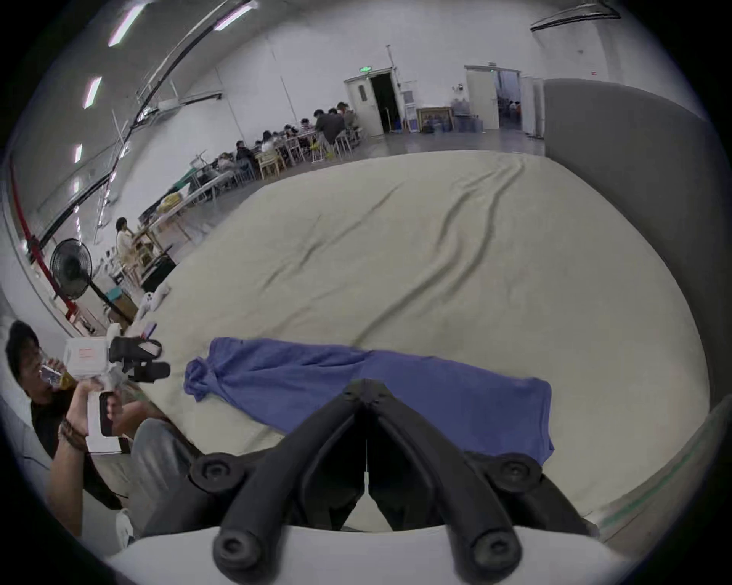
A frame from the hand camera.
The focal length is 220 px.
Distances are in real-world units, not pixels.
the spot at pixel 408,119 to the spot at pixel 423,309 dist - 273 inches.
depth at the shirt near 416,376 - 9 inches.
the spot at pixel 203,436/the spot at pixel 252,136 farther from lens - The spot at pixel 252,136.
